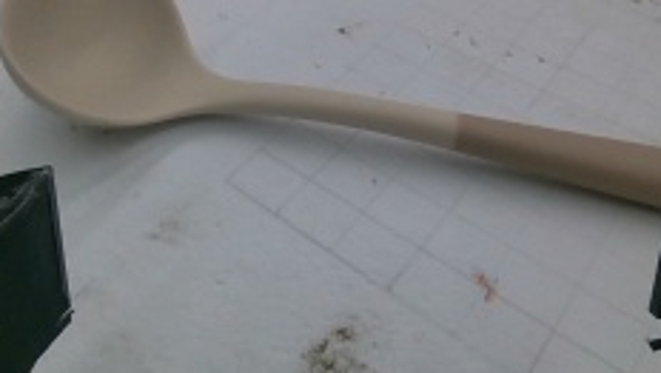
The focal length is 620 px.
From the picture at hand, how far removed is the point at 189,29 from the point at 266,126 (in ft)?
0.238

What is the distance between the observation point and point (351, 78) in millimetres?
264

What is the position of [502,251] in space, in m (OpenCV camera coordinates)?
(0.058, 0.022, 0.212)

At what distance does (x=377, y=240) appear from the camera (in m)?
0.213

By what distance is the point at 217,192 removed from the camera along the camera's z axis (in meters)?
0.223

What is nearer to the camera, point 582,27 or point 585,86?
point 585,86

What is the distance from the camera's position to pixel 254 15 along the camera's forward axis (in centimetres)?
28.9

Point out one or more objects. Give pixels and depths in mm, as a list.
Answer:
- ladle (306,103): 235 mm

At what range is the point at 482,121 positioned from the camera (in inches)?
8.88

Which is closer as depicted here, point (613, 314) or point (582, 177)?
point (613, 314)

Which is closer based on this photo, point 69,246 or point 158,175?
point 69,246

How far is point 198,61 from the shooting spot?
0.254 meters

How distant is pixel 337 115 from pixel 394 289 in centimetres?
7.0

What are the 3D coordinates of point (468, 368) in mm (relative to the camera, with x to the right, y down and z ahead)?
(40, 53, 187)

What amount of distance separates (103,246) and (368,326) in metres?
0.093

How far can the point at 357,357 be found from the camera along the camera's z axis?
18.7 centimetres

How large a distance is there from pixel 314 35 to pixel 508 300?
147mm

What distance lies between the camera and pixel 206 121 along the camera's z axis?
0.803 feet
